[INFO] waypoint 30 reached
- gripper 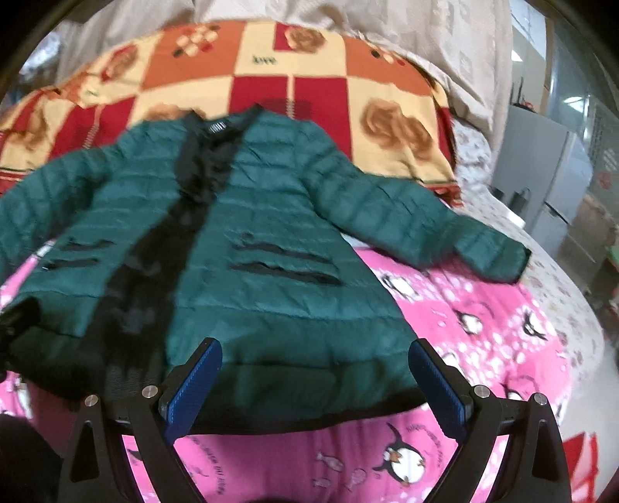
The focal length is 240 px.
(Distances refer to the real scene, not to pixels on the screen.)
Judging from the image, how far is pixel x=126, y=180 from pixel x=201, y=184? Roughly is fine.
distance from pixel x=126, y=180 to pixel x=201, y=184 is roughly 15 cm

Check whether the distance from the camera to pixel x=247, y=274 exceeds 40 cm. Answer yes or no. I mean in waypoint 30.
no

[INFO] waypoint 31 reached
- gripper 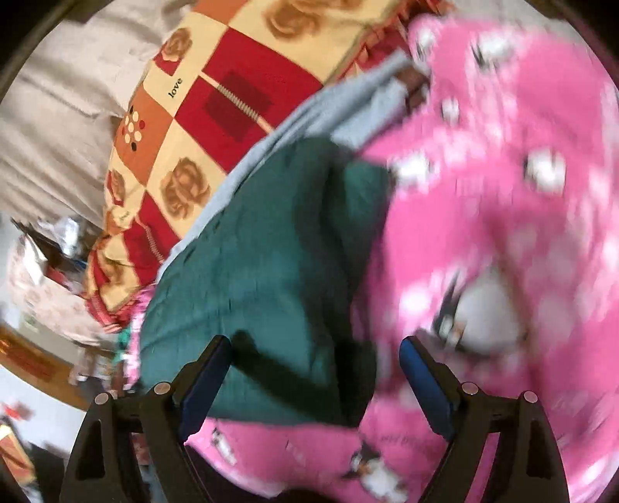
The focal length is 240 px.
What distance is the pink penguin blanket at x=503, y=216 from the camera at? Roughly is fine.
The photo places the pink penguin blanket at x=503, y=216 at a depth of 10 cm.

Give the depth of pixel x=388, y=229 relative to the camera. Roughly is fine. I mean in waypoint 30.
From the lens, pixel x=388, y=229 is about 36 cm away.

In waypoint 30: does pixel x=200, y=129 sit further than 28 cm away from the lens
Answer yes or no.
yes

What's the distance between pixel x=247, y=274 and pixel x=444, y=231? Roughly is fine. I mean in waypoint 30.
Measured point to point, pixel x=247, y=274 and pixel x=444, y=231 are 32 cm apart.

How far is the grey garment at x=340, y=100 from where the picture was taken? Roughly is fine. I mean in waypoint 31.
The photo places the grey garment at x=340, y=100 at a depth of 28 cm.

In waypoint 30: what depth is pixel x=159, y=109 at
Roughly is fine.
Pixel x=159, y=109 lies at roughly 37 cm from the camera.

